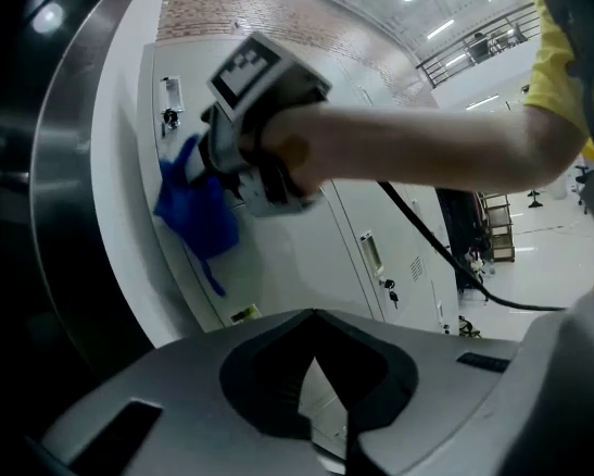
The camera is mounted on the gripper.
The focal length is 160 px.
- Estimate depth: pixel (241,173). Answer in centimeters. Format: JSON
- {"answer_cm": 14.0}
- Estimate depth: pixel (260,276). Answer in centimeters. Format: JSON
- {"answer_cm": 25.5}
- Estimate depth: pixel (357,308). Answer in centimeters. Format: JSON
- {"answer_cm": 32.8}
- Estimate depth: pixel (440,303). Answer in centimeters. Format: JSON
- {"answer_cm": 51.7}
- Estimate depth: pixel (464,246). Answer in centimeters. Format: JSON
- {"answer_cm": 97.8}
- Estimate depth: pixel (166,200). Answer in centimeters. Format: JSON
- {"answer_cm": 18.4}
